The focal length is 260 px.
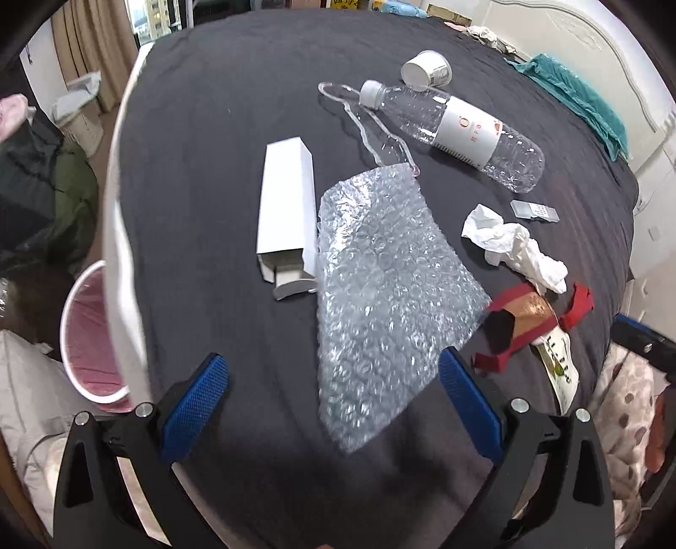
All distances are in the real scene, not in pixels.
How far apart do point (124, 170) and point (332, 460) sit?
25.8 cm

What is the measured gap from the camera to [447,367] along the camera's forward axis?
0.102 metres

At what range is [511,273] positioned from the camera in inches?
7.33

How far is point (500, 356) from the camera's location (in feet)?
0.407

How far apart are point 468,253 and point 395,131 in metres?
0.151

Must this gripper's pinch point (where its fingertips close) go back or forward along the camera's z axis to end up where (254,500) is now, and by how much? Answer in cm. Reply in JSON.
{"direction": "back", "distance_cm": 4.0}

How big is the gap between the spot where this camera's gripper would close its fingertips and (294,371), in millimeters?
24

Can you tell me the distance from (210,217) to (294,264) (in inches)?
2.76

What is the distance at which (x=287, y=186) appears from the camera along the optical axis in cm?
16.2

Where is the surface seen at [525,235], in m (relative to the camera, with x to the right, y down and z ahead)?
(0.151, -0.038, 0.163)

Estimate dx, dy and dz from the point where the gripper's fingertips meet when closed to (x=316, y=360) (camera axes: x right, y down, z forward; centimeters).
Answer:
(-1.0, 0.7, 0.6)

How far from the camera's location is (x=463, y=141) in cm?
19.9

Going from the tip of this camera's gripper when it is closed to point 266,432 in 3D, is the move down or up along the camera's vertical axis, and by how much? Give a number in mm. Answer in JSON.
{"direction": "down", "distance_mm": 39}

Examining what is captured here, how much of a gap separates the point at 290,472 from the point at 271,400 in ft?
0.131

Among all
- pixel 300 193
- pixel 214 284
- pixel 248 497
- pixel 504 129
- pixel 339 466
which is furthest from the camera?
pixel 504 129

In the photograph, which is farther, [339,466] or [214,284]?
[214,284]

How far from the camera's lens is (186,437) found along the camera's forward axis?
0.067 metres

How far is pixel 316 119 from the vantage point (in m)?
0.225

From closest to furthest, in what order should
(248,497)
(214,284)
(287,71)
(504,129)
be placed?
(248,497)
(214,284)
(504,129)
(287,71)

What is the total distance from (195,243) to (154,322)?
0.056m

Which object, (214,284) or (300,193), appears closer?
(214,284)

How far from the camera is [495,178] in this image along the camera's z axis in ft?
0.729

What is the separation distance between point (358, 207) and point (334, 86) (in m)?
0.223

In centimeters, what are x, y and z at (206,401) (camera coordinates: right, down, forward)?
(-5.2, 4.7, 8.8)

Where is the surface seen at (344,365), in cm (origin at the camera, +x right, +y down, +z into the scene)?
(0.5, 4.0, 12.5)

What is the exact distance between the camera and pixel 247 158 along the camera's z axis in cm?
18.8

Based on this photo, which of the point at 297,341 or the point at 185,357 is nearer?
the point at 185,357
